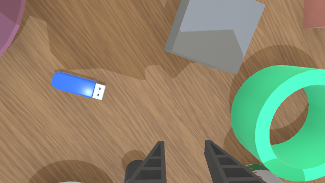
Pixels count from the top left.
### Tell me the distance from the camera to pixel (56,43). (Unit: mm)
189

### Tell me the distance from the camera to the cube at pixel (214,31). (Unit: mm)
149

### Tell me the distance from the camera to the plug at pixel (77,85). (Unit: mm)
190

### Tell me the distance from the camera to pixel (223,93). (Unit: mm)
215

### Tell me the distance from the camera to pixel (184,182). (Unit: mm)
230

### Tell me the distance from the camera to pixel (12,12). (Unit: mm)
162

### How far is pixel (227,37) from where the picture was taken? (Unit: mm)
151

